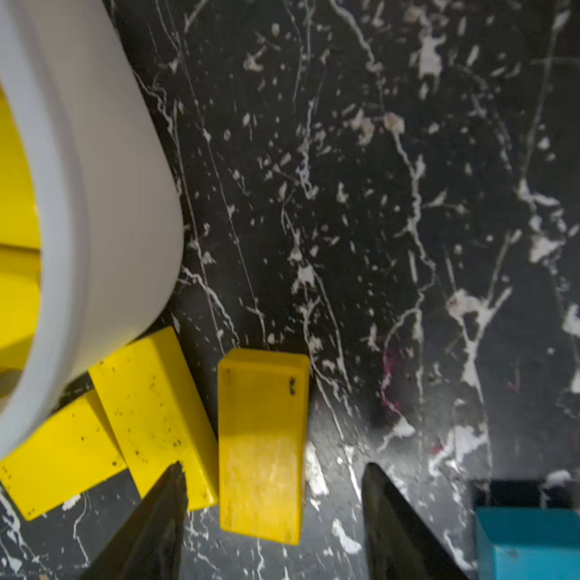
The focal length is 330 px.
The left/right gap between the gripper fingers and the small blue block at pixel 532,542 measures 7.5 centimeters to the right.
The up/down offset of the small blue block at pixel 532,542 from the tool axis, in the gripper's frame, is 1.6 centimeters down.
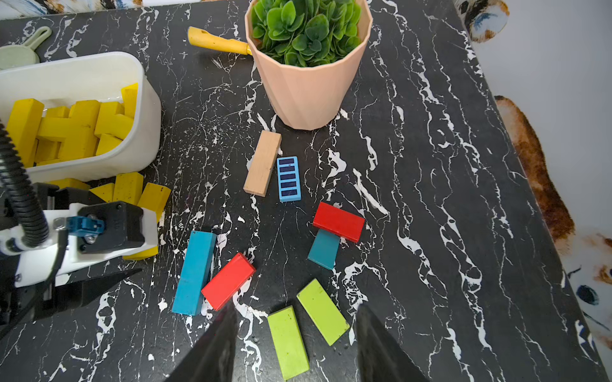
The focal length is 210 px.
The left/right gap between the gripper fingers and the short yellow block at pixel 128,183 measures 23.8 centimeters to the left.
